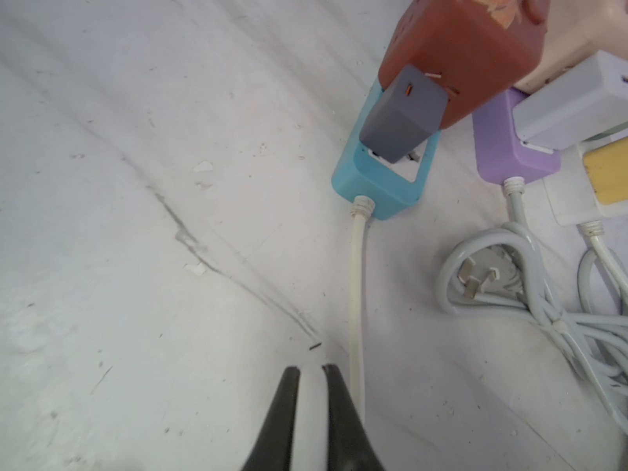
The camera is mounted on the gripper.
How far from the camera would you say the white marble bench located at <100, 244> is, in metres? Close to 0.130 metres.
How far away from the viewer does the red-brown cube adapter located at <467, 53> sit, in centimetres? Close to 10.6 centimetres.
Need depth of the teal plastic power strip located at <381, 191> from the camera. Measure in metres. The depth is 0.141 metres.
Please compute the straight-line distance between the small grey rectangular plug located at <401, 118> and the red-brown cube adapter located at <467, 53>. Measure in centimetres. Looks like 3.3 centimetres.
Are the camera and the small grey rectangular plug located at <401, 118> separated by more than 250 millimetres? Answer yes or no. No.
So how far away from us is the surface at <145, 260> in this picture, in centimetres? The depth is 13.5 centimetres.
